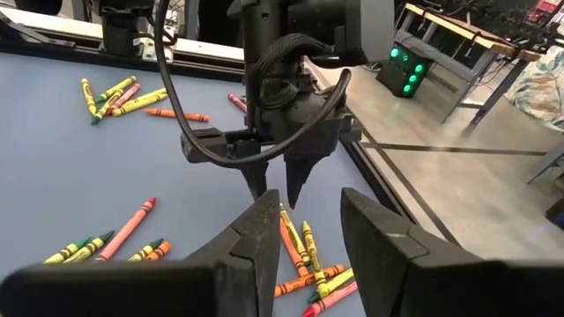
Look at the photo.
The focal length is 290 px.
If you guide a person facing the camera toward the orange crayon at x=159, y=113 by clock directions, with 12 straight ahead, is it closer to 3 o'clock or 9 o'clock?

3 o'clock

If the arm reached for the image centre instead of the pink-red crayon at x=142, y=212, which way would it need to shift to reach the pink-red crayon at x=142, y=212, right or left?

Left

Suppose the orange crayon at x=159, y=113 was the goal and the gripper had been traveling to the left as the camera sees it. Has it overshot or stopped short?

Stopped short

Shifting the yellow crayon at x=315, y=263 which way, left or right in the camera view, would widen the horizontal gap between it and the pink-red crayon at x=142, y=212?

Right

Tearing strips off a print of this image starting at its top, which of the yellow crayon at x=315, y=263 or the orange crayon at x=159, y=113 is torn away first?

The orange crayon

